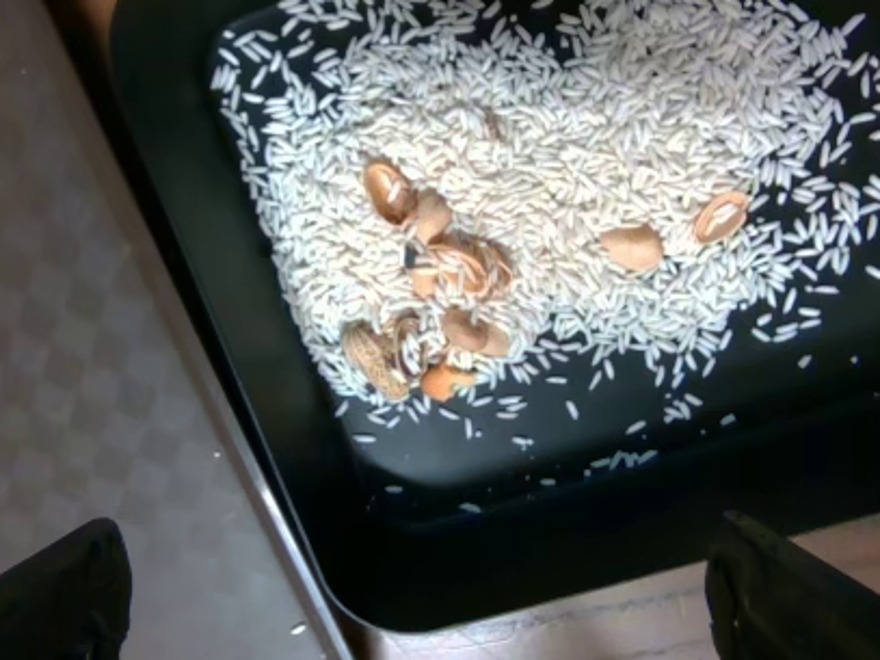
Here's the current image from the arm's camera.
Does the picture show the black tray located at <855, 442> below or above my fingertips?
In the picture, the black tray located at <855, 442> is above the fingertips.

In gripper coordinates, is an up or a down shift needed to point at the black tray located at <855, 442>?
It's down.

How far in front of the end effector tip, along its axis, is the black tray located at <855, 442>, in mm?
Close to 102mm.

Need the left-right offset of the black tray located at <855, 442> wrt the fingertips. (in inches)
Should be 5.2in right.

